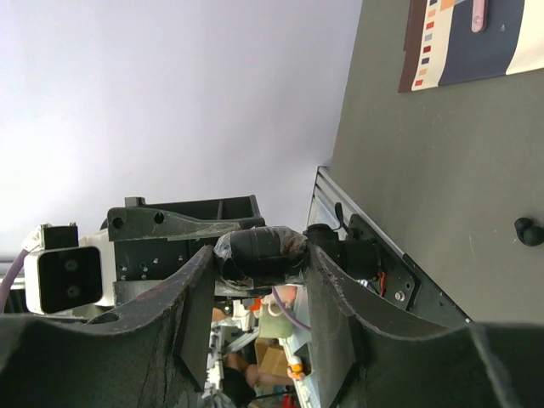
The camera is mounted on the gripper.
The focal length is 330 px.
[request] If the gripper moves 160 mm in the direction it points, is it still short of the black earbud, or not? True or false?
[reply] false
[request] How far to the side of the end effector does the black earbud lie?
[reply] right: 224 mm
